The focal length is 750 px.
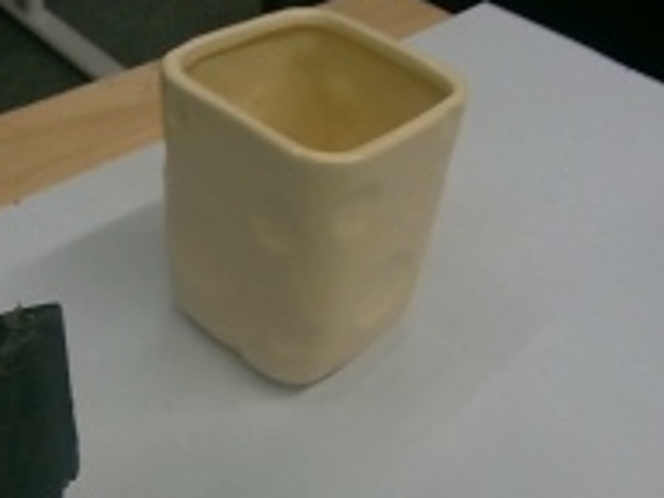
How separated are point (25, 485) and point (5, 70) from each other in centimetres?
169.0

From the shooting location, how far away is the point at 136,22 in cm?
177.9

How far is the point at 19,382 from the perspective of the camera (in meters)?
0.08

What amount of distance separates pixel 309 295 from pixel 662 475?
155 millimetres

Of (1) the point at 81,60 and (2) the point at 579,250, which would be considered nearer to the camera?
(2) the point at 579,250

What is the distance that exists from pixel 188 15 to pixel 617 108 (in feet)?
4.97

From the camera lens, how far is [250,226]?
9.69 inches

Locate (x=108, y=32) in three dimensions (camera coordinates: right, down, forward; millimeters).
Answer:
(-494, -477, 1727)

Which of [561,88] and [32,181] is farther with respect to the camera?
[561,88]

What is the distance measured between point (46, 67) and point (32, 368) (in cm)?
168.7

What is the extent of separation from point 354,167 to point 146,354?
0.13m

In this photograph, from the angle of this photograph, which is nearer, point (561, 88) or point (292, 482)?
point (292, 482)

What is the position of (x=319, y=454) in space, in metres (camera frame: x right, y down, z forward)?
(-0.004, 0.075, 0.269)

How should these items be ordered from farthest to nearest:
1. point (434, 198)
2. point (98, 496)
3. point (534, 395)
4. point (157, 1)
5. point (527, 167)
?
point (157, 1)
point (527, 167)
point (534, 395)
point (434, 198)
point (98, 496)

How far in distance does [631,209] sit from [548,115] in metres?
0.09

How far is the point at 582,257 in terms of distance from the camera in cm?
37.4

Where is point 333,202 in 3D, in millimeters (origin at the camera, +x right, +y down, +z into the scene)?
(1, -14, 226)

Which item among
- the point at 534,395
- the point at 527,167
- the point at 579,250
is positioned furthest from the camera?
the point at 527,167

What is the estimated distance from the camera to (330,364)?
284 mm

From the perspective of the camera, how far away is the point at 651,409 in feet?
0.99

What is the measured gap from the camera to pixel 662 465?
0.927 ft

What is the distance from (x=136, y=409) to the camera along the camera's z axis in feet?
0.90

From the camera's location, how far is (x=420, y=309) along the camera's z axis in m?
0.33
